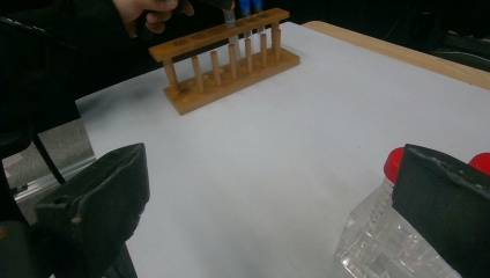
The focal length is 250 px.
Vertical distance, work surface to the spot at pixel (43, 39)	0.123 m
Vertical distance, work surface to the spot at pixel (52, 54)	0.103 m
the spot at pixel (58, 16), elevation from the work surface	0.142 m
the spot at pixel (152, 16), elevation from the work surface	0.120 m
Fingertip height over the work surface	0.145 m
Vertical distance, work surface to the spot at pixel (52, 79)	0.075 m
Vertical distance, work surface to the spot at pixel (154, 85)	0.000 m
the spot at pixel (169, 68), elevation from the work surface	0.056 m
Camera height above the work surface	0.227 m
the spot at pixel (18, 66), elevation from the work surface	0.103 m
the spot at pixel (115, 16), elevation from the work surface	0.131 m
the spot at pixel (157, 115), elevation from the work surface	0.000 m
